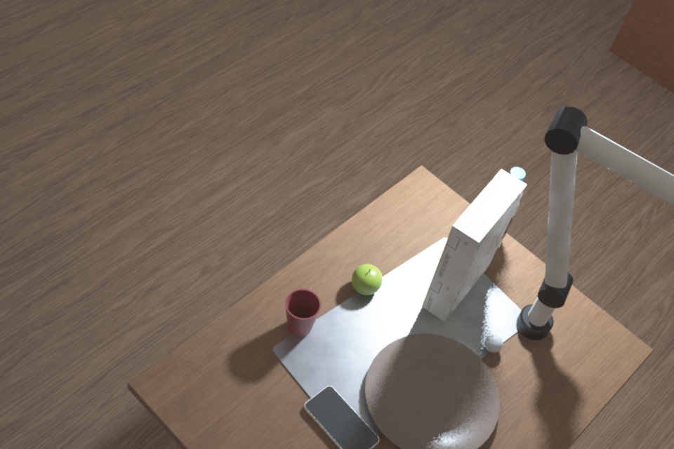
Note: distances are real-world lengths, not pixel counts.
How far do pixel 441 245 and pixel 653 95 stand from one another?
1694 mm

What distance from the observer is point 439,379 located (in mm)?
1645

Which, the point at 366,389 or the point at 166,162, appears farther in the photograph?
the point at 166,162

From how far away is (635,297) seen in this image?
258.0 cm

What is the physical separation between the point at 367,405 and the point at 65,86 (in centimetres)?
176.4

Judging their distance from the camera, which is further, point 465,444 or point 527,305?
point 527,305

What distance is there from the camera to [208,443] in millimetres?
1521

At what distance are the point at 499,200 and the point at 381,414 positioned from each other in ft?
1.497

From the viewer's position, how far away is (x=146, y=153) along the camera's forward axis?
105.95 inches

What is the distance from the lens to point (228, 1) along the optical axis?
3.182 m

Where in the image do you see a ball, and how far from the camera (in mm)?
(493,343), 1674 mm

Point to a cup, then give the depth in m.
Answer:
(302, 309), 1.676 m

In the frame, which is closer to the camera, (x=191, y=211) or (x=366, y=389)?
(x=366, y=389)

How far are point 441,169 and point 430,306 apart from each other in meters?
1.139

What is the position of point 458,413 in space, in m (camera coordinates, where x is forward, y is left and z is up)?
(1.607, -0.231, -0.361)

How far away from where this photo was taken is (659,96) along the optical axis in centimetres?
314.7

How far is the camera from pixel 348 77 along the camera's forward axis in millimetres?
3010

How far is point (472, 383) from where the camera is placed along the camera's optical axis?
1644 millimetres

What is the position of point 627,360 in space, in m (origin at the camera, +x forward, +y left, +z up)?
(1.730, -0.596, -0.279)
